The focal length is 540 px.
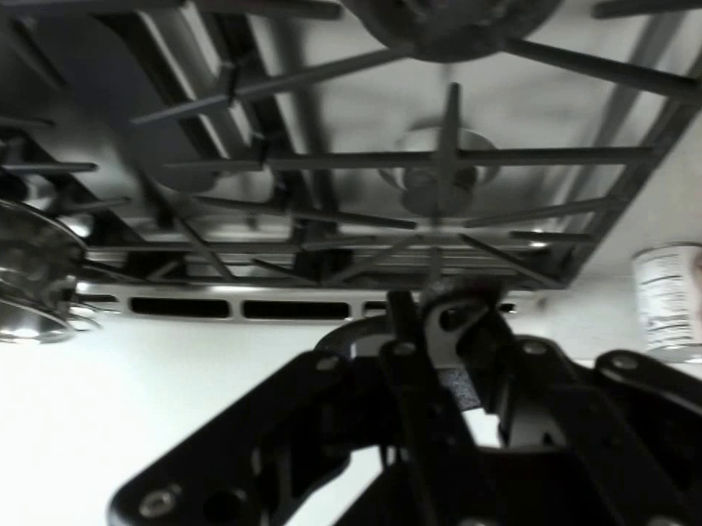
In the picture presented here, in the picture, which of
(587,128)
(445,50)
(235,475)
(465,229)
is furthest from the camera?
(465,229)

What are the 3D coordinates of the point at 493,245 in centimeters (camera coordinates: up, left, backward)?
(1.8, -14.1, -53.4)

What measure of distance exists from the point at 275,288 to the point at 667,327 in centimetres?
41.9

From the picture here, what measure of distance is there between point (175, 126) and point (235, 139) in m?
0.046

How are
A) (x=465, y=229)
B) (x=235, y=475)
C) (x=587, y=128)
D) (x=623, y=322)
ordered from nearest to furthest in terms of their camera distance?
(x=235, y=475) < (x=587, y=128) < (x=465, y=229) < (x=623, y=322)

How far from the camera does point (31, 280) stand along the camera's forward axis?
48.2 centimetres

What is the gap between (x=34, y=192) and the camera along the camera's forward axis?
0.465m

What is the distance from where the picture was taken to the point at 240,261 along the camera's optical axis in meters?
0.579

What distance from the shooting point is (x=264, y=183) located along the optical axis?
1.542 feet

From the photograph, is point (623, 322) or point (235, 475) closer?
point (235, 475)

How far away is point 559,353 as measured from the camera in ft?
0.417

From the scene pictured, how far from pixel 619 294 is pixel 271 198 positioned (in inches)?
17.25

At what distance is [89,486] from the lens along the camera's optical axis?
2.219ft

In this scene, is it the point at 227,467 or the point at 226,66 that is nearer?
the point at 227,467

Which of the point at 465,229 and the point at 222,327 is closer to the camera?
the point at 465,229

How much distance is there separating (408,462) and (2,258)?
49.2 centimetres

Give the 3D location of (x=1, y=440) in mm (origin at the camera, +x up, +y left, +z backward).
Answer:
(-238, 470, -707)

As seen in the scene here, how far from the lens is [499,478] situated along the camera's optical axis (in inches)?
3.49

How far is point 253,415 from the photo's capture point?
3.97 inches

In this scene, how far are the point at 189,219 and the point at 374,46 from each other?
29.2 cm

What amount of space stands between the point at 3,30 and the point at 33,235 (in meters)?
0.240

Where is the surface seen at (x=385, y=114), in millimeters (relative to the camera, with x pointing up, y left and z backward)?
(105, -24, -380)

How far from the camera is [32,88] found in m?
0.370
